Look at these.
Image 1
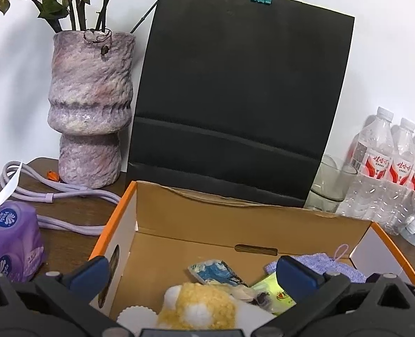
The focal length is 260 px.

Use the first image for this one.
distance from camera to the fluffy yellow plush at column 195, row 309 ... 164 millimetres
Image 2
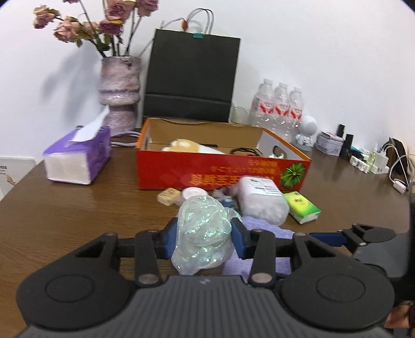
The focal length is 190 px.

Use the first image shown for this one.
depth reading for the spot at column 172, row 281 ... 258 millimetres
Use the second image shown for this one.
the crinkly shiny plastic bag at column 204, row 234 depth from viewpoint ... 133 millimetres
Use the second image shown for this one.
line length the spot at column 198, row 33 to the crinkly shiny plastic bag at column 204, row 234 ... 560 millimetres
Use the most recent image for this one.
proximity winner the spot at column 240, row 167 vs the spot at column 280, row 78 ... the spot at column 240, row 167
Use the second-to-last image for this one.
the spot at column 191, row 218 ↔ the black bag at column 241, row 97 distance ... 164 millimetres
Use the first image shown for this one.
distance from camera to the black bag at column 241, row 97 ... 326 millimetres
